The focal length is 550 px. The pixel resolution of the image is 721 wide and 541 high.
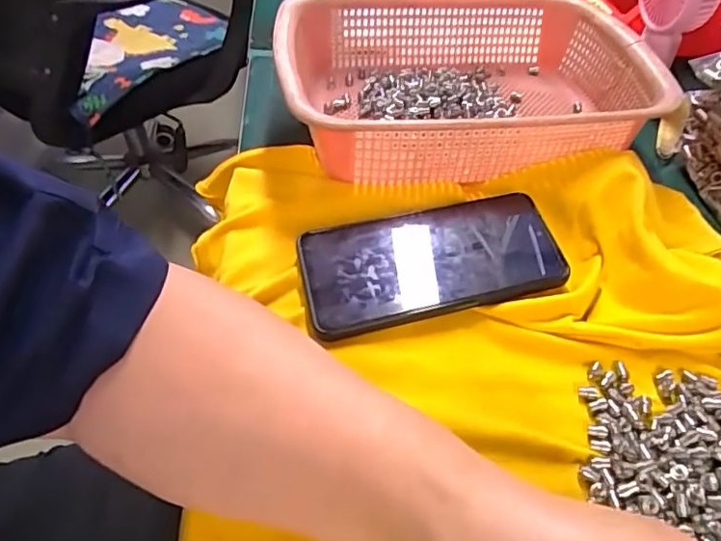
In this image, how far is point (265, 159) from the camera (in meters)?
0.423

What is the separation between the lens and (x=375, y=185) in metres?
0.393

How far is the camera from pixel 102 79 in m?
1.060

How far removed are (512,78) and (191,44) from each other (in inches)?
37.36

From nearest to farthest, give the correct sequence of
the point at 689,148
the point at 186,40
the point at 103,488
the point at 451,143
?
the point at 451,143 → the point at 689,148 → the point at 103,488 → the point at 186,40

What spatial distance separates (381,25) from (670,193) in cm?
29.4

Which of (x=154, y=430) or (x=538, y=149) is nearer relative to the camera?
(x=154, y=430)

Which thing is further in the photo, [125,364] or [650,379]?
[650,379]

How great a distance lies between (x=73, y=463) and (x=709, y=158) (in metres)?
0.567

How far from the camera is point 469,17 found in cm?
49.6

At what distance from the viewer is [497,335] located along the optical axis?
1.068 feet

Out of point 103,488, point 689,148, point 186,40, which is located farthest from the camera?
point 186,40

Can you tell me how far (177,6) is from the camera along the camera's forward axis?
4.390 ft

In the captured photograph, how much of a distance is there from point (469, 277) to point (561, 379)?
80 mm

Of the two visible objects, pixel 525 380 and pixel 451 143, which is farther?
pixel 451 143

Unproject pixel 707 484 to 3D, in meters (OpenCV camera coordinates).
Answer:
(0.170, 0.105, 0.258)

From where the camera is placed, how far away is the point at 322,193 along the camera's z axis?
1.303 ft

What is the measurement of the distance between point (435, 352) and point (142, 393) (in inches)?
6.05

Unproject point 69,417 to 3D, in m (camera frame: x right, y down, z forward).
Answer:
(-0.124, 0.062, 0.260)

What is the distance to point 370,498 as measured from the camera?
0.200 meters

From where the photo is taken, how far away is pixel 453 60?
0.528m

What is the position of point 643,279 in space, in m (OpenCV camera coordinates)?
(0.181, 0.006, 0.333)
